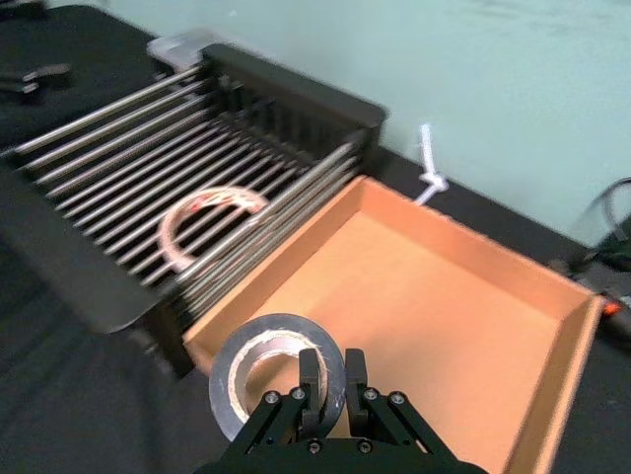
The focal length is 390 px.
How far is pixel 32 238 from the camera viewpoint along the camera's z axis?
22.3 centimetres

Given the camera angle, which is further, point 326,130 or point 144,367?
point 326,130

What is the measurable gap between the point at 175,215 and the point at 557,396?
0.300 m

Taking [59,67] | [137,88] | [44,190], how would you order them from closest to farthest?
[59,67]
[44,190]
[137,88]

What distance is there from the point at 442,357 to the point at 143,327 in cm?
19.5

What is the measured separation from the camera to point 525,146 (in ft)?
1.124

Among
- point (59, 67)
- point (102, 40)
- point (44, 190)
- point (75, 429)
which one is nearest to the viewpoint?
point (75, 429)

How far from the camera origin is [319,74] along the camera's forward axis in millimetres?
455

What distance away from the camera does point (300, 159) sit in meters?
0.393

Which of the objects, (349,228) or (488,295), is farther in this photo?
(349,228)

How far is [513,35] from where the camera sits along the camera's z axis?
0.301m

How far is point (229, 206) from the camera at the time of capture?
0.354 metres

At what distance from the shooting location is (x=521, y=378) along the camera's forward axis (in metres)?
0.263

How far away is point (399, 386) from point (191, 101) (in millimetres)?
345

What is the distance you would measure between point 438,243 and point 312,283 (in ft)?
0.368

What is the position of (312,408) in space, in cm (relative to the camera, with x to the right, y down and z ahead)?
(-0.2, 6.4, 15.1)

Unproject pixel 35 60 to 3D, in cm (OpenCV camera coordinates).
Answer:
(-41.5, -26.7, 56.5)

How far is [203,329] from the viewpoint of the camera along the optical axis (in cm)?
24.3

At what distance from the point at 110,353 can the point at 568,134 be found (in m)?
0.389

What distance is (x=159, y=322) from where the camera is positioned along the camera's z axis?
0.677 feet

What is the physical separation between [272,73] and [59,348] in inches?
11.25

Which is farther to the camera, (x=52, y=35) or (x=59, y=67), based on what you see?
(x=52, y=35)

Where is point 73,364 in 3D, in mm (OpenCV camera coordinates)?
(-167, 83, 263)
